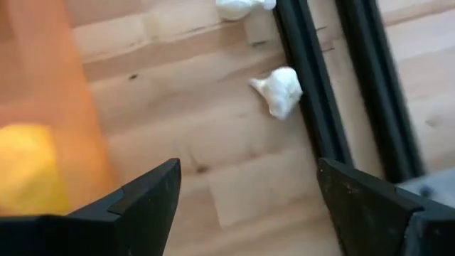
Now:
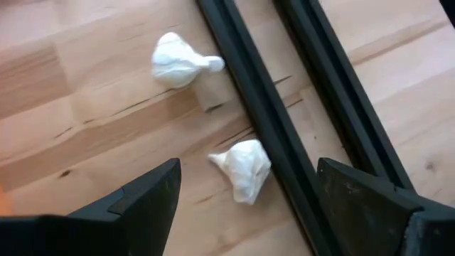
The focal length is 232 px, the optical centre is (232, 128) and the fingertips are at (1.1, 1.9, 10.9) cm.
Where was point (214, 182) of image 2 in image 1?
[252, 103]
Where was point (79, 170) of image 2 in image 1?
[145, 76]
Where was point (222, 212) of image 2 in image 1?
[255, 127]
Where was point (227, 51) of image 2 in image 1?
out of view
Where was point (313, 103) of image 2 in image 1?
[342, 53]
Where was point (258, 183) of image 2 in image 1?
[290, 104]
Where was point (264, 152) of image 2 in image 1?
[298, 81]
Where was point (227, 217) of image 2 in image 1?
[257, 132]
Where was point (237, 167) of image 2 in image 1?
[276, 85]
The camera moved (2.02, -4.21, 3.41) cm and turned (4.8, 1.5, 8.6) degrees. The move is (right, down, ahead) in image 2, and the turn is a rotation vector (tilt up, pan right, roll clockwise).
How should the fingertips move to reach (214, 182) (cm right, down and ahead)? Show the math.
Same point in image 1: (252, 103)
Lens distortion: small
Without the rotation = (252, 103) rotated by (-4.8, -1.5, -8.6) degrees = (243, 120)
Parallax in y = 120 - 182 = -62 px
Pixels from centre = 120 - 128 = -8 px
Depth = (focal length × move down - pixels from centre × move ahead) / parallax = (232 × (-4.21) - (-8) × 3.41) / (-62) = (-976.72 - (-27.28)) / (-62) = -949.44 / (-62) = 15.3 cm
Right of the camera = (x - centre x) × depth / focal length = (214 - 232) × 15.3 / 232 = -1.2 cm
Down from the camera = (y - centre y) × depth / focal length = (182 - 128) × 15.3 / 232 = 3.6 cm
From the fingertips = (right, down, depth) - fingertips = (-1.2, 3.6, 15.3) - (1.1, 1.9, 10.9) = (-2.3, 1.7, 4.4) cm
If I closed now, would that point be between the fingertips? no
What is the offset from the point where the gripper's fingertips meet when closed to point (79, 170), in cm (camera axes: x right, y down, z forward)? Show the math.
Same point in image 1: (145, 76)
Lens distortion: small
Without the rotation = (145, 76) rotated by (-4.8, -1.5, -8.6) degrees = (134, 109)
Parallax in y = 109 - 170 = -61 px
Pixels from centre = 109 - 128 = -19 px
Depth = (focal length × move down - pixels from centre × move ahead) / parallax = (232 × (-4.21) - (-19) × 3.41) / (-61) = (-976.72 - (-64.79)) / (-61) = -911.93 / (-61) = 14.9 cm
Right of the camera = (x - centre x) × depth / focal length = (79 - 232) × 14.9 / 232 = -9.8 cm
Down from the camera = (y - centre y) × depth / focal length = (170 - 128) × 14.9 / 232 = 2.7 cm
From the fingertips = (right, down, depth) - fingertips = (-9.8, 2.7, 14.9) - (1.1, 1.9, 10.9) = (-10.9, 0.8, 4.0) cm
If I closed now, would that point be between the fingertips? no
